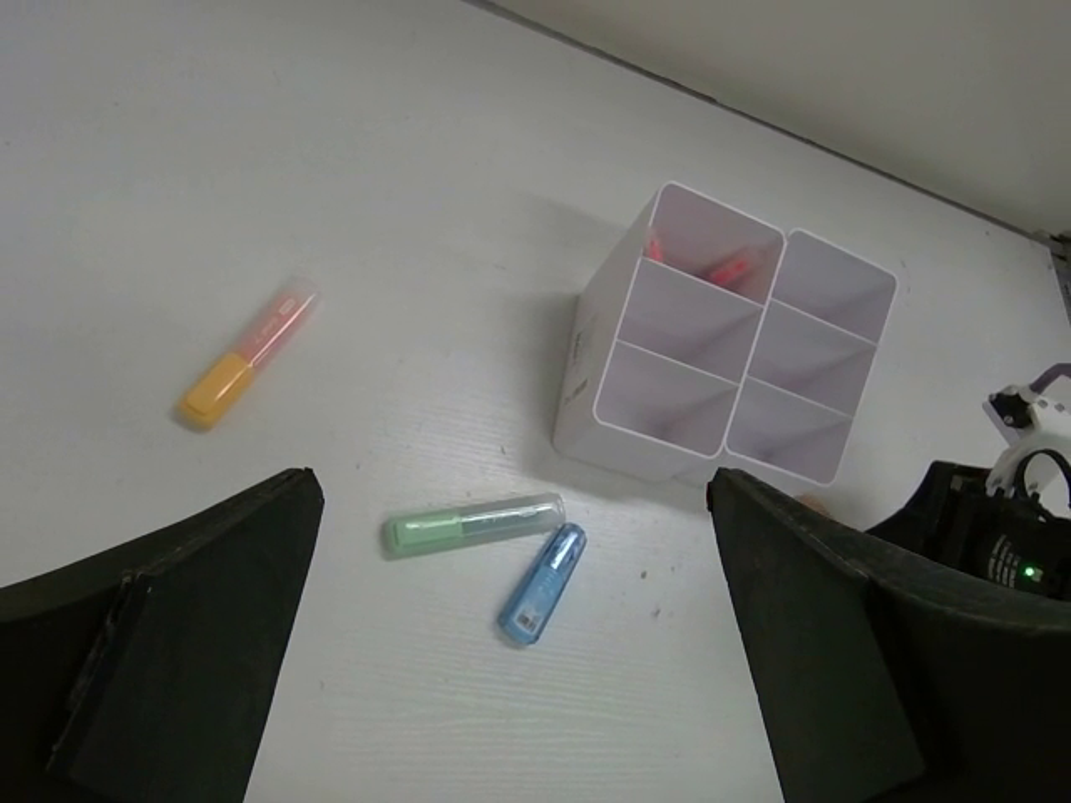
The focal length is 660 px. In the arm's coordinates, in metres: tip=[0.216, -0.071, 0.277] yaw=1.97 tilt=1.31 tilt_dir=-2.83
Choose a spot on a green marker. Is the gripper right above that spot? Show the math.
Green marker: at (419, 534)
Where the gripper would land: (375, 611)
Error right in the picture ≈ 0.020 m
Error up in the picture ≈ 0.044 m
Picture right, in the arm's axes = (cos(yaw), sin(yaw)) = (cos(1.97), sin(1.97)) = (-0.389, 0.921)
Picture up, in the arm's axes = (-sin(yaw), cos(yaw)) = (-0.921, -0.389)
Move = error right × picture right + error up × picture up = 0.020 × (-0.389, 0.921) + 0.044 × (-0.921, -0.389) = (-0.048, 0.001) m
Target = tip + move = (0.216, -0.071) + (-0.048, 0.001) = (0.168, -0.070) m
Length of the move = √((-0.048)² + 0.001²) = 0.048 m
Lined up (within 0.02 m)? 0.048 ≥ 0.02, so no
